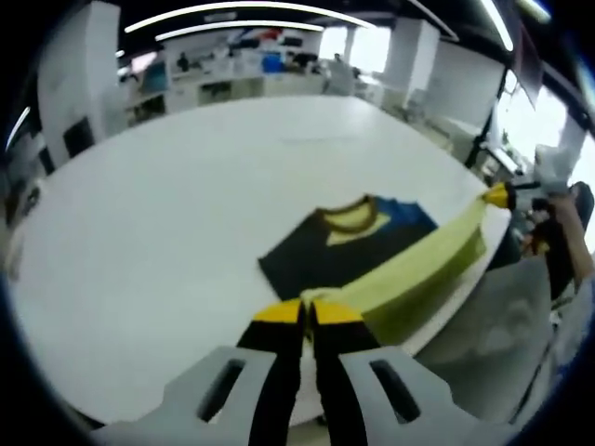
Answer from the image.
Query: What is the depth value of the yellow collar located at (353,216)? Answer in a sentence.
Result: Seen from the camera, the yellow collar located at (353,216) lies at a depth of 36cm.
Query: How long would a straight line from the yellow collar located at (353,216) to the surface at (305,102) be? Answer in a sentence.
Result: The segment joining the yellow collar located at (353,216) and the surface at (305,102) has a length of 80cm.
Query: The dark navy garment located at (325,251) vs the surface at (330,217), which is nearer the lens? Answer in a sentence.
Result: Of the dark navy garment located at (325,251) and the surface at (330,217), the shallower in depth is the dark navy garment located at (325,251).
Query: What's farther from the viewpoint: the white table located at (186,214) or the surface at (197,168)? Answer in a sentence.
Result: Of the white table located at (186,214) and the surface at (197,168), the more remote from the camera is the surface at (197,168).
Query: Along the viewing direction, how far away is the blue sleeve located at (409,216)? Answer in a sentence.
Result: The distance from the camera to the blue sleeve located at (409,216) is 38cm.
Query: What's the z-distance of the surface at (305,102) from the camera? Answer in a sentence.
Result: The z-distance from the camera to the surface at (305,102) is 90cm.
